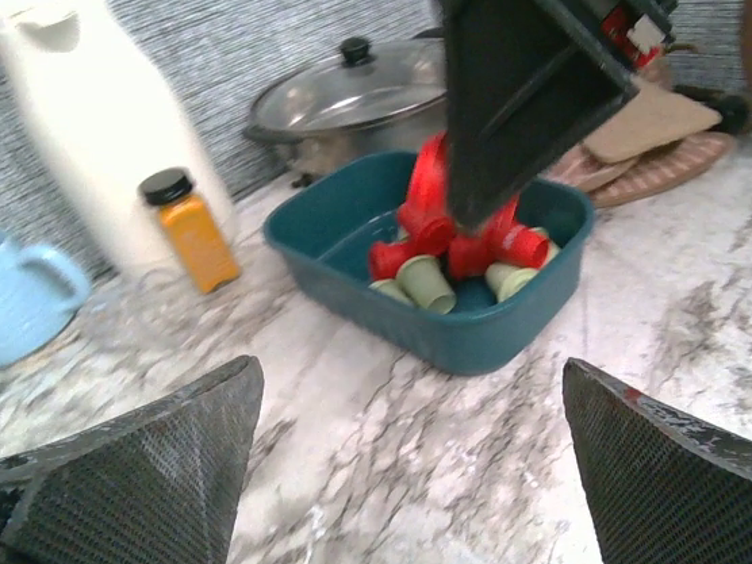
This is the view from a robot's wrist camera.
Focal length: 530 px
Would you say the red pod at (468, 259) is less than 48 cm from the gripper's fingertips? Write 1 for yes and 0 for no.
Answer:
1
